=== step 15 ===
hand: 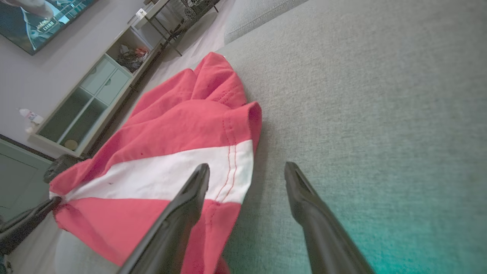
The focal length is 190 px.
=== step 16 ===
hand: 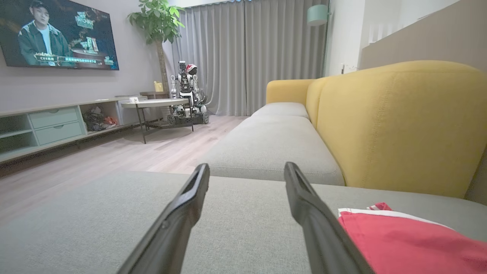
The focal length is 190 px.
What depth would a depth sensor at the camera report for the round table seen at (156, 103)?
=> 2206 millimeters
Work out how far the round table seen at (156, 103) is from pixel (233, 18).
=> 2575 millimeters
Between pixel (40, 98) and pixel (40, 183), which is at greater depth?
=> pixel (40, 98)
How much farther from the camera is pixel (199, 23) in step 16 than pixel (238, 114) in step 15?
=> 3755 millimeters
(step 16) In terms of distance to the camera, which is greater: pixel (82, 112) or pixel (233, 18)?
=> pixel (233, 18)
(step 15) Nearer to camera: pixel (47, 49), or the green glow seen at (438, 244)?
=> the green glow seen at (438, 244)
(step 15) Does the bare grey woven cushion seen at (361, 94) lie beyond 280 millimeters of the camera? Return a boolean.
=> false
